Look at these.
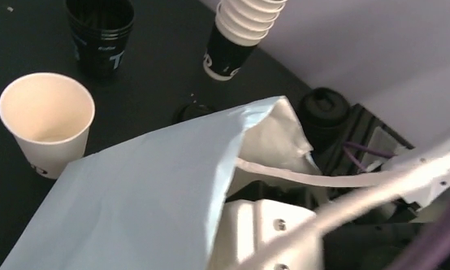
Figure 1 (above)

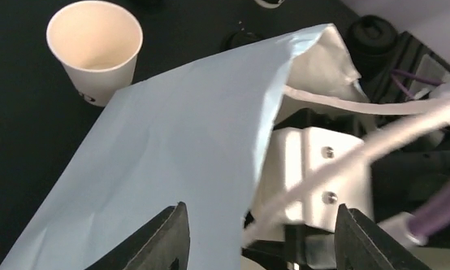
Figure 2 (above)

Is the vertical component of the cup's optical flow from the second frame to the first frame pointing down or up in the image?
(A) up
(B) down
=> (B) down
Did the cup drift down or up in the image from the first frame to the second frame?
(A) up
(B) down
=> (A) up
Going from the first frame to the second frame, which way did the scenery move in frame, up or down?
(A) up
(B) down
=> (A) up
